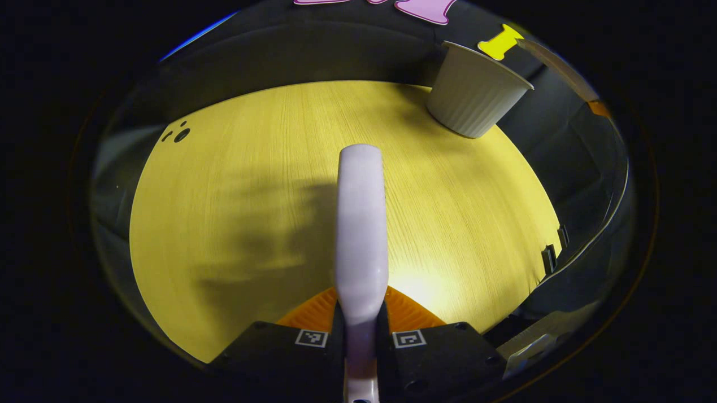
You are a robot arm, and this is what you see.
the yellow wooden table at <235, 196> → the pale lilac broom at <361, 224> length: 19cm.
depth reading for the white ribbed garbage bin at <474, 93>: 20cm.
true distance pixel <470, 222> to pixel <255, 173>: 31cm.
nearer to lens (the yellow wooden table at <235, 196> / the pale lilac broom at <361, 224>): The pale lilac broom.
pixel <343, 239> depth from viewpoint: 10cm.
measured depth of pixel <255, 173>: 21cm.
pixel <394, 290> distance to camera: 11cm.
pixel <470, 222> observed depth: 22cm.
